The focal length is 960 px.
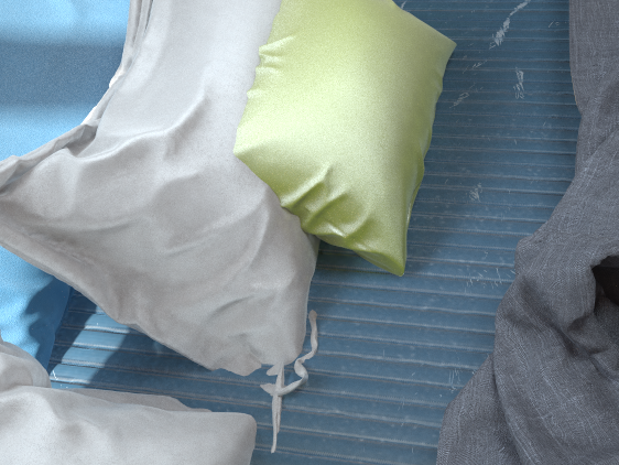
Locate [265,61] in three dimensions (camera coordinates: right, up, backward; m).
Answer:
(-0.06, 0.24, -1.36)

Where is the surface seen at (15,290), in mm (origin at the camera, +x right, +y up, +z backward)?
(-383, -71, -1313)

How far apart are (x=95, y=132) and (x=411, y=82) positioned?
0.45m

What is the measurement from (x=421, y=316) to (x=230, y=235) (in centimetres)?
27

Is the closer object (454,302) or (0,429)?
(0,429)

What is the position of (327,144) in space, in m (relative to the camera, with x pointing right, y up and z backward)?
(0.02, 0.12, -1.29)

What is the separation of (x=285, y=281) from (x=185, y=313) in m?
0.13

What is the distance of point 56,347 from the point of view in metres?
1.38

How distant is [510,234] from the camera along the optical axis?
135 cm

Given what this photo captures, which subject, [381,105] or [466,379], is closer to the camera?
[466,379]

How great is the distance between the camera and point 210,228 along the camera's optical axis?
1248mm

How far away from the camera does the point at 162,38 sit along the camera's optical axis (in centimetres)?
140

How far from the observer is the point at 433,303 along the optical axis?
1.30 metres

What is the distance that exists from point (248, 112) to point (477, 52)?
0.50m

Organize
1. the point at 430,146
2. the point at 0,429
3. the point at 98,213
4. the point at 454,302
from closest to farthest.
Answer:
the point at 0,429
the point at 98,213
the point at 454,302
the point at 430,146

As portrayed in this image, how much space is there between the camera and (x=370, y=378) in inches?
49.4

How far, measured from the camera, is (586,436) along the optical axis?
1.02m

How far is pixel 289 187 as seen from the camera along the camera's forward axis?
1289mm

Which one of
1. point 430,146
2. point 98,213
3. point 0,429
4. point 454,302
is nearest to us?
point 0,429

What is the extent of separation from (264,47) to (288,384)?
1.53 feet

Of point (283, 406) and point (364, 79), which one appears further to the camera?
point (364, 79)

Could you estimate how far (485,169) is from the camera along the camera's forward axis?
4.71 ft

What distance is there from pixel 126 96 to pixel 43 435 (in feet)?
1.55
